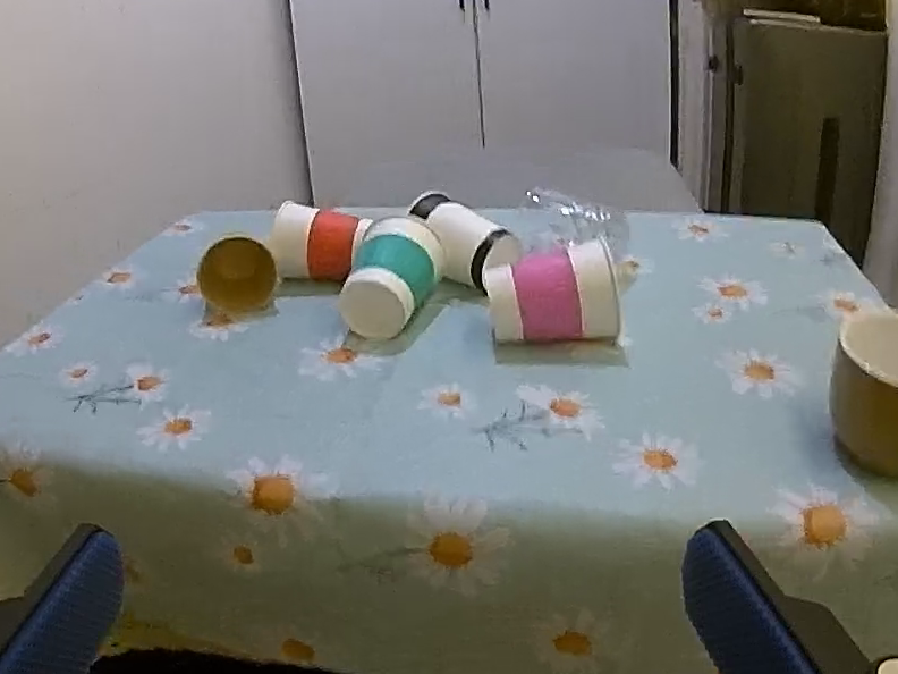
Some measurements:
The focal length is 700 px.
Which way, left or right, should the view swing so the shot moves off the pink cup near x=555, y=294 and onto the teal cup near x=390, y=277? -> left
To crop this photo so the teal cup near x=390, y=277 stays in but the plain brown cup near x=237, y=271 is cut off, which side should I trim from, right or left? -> left
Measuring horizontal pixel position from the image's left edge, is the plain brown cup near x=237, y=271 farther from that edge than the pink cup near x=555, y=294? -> no
